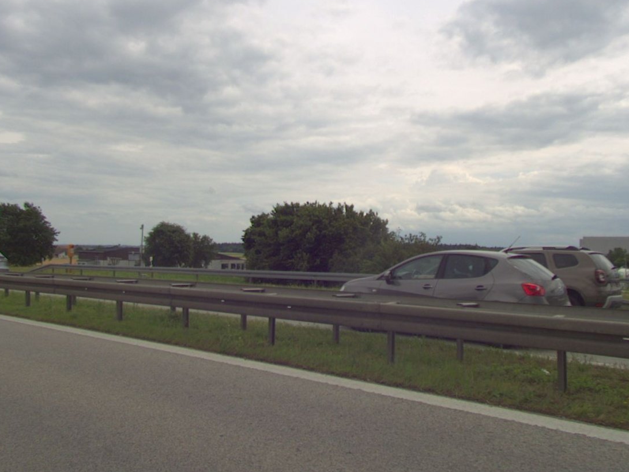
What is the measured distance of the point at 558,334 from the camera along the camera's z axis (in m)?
5.39

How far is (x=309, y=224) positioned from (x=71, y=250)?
55.8ft

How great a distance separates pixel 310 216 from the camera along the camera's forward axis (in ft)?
124

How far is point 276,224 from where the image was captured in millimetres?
40300

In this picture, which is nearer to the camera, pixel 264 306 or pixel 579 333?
pixel 579 333

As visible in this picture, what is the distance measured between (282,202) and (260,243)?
17.6 feet

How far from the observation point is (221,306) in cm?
825

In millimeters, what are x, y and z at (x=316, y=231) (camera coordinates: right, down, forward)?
(84, -306, 36840)

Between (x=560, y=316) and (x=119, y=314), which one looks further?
(x=119, y=314)

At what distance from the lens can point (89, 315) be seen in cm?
1136

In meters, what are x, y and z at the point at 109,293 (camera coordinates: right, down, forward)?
(-3.70, 1.01, 10.28)

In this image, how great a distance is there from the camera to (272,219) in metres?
40.2

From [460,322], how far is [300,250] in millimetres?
31714

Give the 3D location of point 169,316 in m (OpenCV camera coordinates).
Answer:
(-2.96, 1.60, 11.70)

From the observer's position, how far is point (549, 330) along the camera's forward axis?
17.9 feet

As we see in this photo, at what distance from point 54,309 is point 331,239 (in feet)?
81.1

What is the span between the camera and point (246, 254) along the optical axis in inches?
1763

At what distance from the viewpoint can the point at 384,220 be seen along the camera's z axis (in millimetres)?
39499

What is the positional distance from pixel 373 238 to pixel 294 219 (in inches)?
215

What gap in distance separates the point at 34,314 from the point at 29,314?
134 mm

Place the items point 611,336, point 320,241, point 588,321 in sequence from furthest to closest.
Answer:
point 320,241 → point 588,321 → point 611,336

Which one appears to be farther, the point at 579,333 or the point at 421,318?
the point at 421,318

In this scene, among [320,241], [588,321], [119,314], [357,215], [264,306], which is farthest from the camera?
[357,215]
